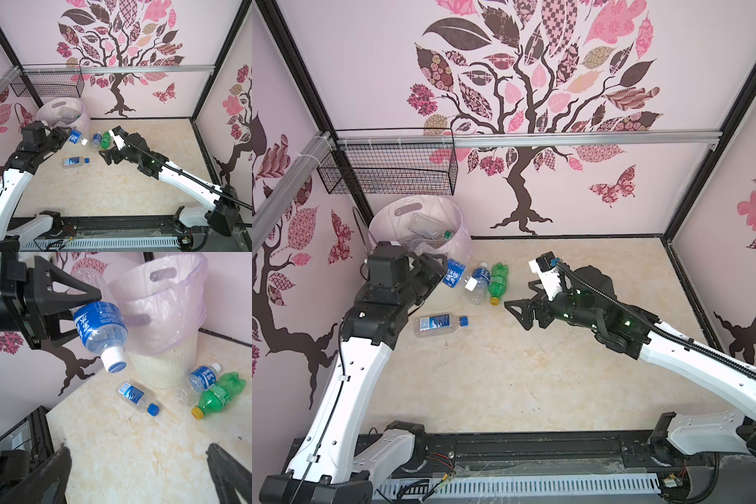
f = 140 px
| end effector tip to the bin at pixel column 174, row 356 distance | 0.316 m |
